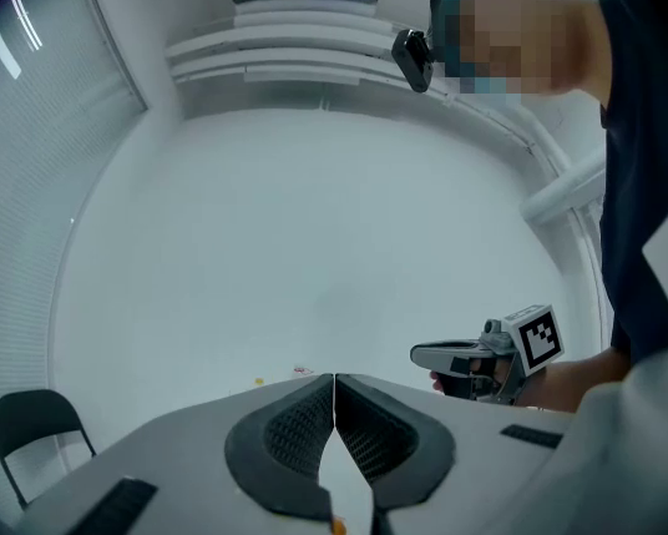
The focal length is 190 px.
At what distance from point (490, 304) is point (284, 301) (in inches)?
43.53

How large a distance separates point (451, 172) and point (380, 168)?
0.590 m

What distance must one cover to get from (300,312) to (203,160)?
113.1cm

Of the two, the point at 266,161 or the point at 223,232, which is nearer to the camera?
the point at 223,232

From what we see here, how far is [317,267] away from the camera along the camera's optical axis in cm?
82.2

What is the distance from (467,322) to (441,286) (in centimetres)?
24.2

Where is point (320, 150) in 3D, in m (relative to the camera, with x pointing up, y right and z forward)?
(0.729, -0.079, 1.075)

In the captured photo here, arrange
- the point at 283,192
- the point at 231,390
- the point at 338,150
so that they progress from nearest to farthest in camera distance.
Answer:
the point at 231,390
the point at 283,192
the point at 338,150

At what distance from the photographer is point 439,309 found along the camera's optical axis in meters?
0.827

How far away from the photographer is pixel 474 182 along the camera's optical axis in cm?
119.7

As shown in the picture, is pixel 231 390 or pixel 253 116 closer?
pixel 231 390

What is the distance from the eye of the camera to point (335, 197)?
0.960 meters

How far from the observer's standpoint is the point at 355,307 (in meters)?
0.784

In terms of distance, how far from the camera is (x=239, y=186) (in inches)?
36.39

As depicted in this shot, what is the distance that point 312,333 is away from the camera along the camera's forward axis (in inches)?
28.61

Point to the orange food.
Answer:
(338, 531)

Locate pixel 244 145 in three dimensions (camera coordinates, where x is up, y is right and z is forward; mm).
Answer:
(794, -565, 1039)

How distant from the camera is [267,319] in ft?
2.369
